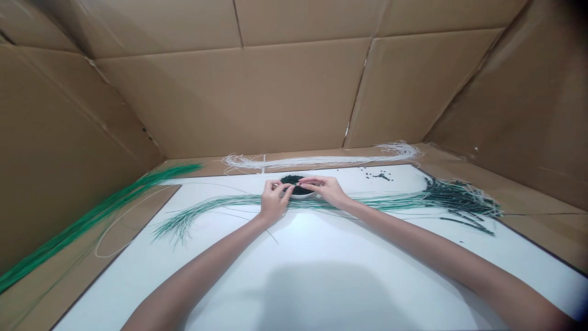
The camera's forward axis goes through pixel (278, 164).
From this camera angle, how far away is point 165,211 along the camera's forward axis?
0.382 m

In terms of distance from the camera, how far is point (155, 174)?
0.530 m

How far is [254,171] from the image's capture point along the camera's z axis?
523 mm

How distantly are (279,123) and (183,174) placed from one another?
3.132 ft

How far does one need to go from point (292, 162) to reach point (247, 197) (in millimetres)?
245

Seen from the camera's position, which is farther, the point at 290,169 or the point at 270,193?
the point at 290,169

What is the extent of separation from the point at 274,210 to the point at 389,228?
0.210 meters

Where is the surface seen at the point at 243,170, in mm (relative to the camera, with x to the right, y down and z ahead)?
(-128, 28, 527)

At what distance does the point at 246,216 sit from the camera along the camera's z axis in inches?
14.02

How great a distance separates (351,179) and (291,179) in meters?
0.189

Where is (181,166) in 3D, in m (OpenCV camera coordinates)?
(-0.387, 0.009, 0.577)

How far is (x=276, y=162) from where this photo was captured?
0.562m

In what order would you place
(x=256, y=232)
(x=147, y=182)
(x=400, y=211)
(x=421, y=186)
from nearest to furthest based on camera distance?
(x=256, y=232), (x=400, y=211), (x=421, y=186), (x=147, y=182)

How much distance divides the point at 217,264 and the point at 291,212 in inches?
7.30

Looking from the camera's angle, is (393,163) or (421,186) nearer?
(421,186)

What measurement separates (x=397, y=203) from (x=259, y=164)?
437 mm

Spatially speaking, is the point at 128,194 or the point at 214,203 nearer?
the point at 214,203

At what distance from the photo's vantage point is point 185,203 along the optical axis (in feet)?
1.322

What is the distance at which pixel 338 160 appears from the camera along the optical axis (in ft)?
1.787

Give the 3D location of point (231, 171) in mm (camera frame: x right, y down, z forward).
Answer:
(-172, 32, 525)

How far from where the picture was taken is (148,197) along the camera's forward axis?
16.96 inches

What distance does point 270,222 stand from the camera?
1.021 feet

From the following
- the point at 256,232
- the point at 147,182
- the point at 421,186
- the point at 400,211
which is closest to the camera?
the point at 256,232
